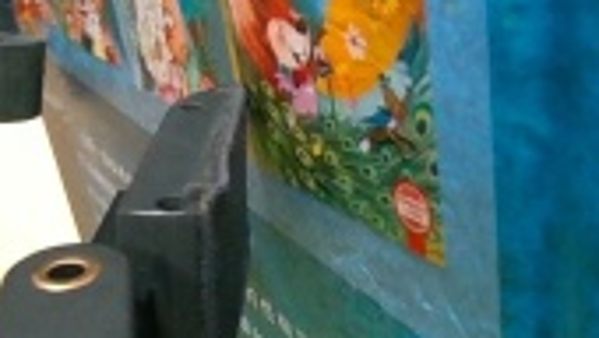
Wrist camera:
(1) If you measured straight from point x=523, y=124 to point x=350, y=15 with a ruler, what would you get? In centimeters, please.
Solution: 2.4 cm
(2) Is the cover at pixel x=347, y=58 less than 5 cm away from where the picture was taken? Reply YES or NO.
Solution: NO
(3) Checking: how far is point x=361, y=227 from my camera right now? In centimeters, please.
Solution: 9.4 cm
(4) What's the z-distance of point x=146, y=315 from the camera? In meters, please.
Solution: 0.077 m
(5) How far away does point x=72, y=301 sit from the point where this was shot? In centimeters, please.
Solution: 7.0 cm
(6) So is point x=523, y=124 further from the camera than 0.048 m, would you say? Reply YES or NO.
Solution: YES
